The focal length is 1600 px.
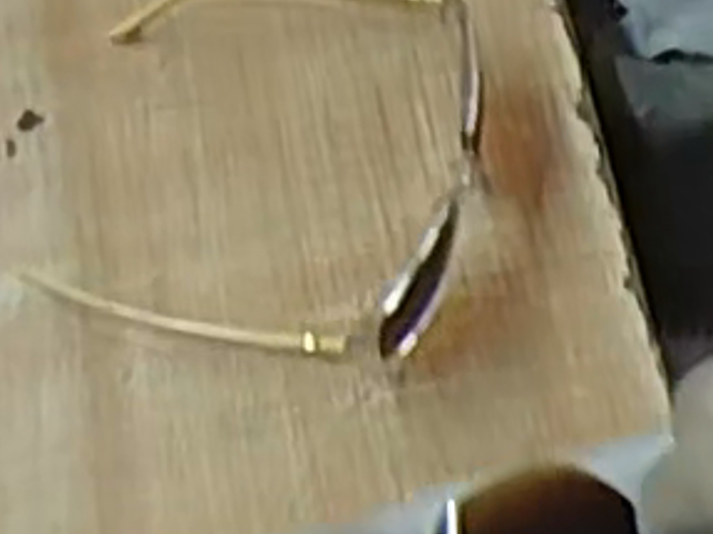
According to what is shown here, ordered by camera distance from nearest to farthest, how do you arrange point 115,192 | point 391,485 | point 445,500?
point 445,500
point 391,485
point 115,192

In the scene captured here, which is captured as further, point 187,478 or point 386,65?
point 386,65

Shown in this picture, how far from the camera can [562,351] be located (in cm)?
54.0

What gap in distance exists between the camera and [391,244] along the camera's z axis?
56.7 cm

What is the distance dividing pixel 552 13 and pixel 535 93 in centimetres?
3.4

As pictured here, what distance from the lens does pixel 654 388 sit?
0.533 m

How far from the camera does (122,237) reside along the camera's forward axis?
0.575 meters

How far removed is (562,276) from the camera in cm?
55.1

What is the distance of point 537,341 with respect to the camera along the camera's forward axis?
0.543m

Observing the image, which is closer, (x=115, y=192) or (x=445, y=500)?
(x=445, y=500)

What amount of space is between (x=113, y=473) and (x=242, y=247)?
3.64 inches

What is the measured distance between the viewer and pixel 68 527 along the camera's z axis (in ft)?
1.724

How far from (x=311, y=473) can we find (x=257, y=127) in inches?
5.39

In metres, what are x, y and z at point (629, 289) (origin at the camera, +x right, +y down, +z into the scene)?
(0.095, 0.008, 0.552)

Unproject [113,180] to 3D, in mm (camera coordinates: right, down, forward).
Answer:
(-88, -31, 582)

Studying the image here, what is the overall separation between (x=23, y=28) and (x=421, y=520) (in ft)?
0.944

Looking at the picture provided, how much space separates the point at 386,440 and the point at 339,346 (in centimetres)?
4.3

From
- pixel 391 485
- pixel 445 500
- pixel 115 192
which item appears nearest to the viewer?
pixel 445 500

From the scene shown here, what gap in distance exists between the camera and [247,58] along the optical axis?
59.8cm

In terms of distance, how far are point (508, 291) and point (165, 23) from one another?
0.166 metres

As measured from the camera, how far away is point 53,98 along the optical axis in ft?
1.961

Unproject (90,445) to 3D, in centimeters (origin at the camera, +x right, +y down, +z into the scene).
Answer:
(-8.9, 6.0, 54.0)

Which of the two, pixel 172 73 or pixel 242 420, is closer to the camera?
pixel 242 420
